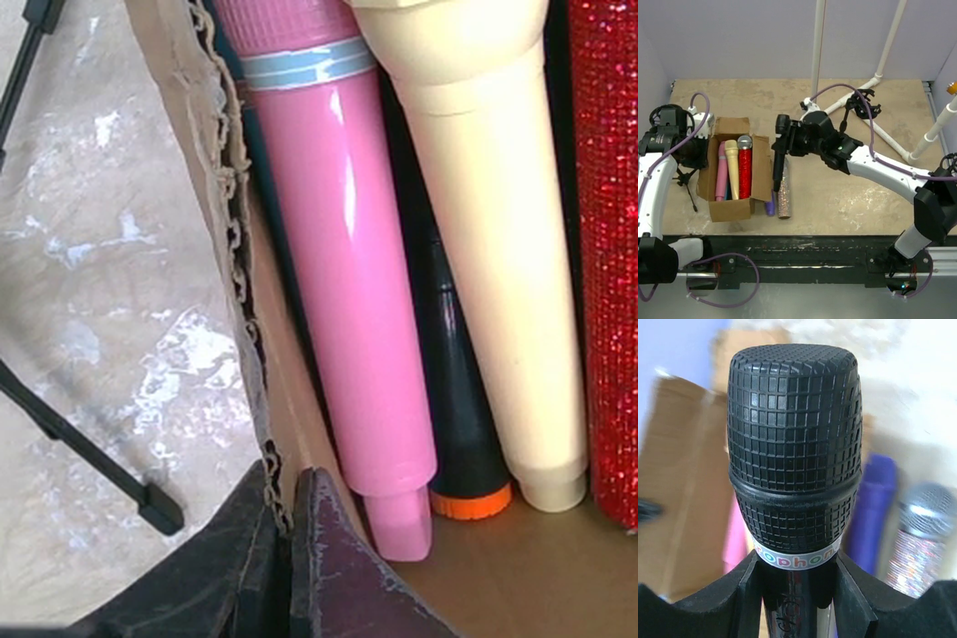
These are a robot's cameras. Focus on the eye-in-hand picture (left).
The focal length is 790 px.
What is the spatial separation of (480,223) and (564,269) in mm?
33

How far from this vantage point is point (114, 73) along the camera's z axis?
0.281 metres

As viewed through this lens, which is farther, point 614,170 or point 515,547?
point 515,547

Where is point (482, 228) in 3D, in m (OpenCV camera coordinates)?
(0.041, -0.023, 0.199)

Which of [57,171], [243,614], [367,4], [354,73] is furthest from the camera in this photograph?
[57,171]

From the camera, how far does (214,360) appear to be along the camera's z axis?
12.33 inches

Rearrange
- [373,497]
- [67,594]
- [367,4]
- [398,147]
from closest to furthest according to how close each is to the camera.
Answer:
[367,4] → [398,147] → [373,497] → [67,594]

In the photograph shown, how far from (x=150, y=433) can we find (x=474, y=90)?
0.202 meters

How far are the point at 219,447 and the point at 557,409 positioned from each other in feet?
0.479

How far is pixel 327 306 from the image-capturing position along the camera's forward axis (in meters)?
0.213

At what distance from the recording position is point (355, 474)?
0.239 metres

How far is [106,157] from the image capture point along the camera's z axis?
0.948 ft

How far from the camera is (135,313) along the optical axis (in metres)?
0.306

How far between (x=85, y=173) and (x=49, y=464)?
12.0 cm

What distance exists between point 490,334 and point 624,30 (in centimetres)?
8.4

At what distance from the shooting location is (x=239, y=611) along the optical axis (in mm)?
78

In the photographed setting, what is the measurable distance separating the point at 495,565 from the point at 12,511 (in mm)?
202

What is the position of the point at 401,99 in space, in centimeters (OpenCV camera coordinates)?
(2.0, -5.2, 18.7)

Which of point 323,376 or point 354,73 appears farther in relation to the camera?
point 323,376

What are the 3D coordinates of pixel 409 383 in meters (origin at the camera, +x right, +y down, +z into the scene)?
(0.026, 0.019, 0.228)

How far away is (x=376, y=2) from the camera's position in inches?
6.53

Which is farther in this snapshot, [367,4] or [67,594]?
[67,594]

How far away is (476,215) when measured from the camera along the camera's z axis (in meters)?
0.197
